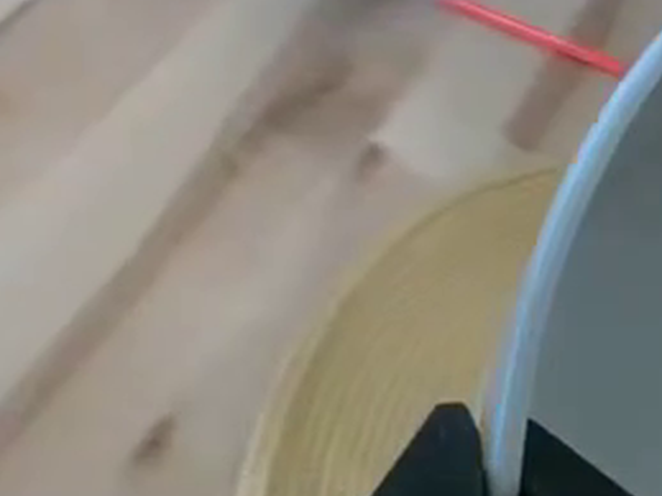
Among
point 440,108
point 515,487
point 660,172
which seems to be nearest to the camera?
point 515,487

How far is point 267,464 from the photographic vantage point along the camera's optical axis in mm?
286

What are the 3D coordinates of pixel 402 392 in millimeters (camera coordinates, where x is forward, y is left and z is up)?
(310, -27, -55)

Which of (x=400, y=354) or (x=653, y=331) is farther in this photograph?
(x=400, y=354)

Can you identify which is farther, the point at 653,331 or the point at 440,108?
the point at 440,108

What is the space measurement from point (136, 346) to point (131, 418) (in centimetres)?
2.6

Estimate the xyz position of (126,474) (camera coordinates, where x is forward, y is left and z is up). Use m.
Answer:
(0.280, 0.067, -0.076)

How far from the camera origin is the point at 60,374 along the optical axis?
0.951ft

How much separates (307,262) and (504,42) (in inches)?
6.28

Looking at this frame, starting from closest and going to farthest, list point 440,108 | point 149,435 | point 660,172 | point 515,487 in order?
1. point 515,487
2. point 660,172
3. point 149,435
4. point 440,108

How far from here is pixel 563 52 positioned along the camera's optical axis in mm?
408

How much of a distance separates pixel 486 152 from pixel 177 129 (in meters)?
0.134

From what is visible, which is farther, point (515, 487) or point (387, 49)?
point (387, 49)

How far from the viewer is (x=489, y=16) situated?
40.6 centimetres

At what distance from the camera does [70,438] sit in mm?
281

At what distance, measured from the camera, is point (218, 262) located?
32.0cm

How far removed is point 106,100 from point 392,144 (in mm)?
117

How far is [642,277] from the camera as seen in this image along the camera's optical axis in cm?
13.0

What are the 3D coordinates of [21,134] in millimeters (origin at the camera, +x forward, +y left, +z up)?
(326, 114, 42)

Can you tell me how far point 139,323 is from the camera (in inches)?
11.94

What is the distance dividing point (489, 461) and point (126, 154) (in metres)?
0.269

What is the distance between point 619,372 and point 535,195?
24.2 centimetres

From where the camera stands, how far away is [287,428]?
0.963 ft
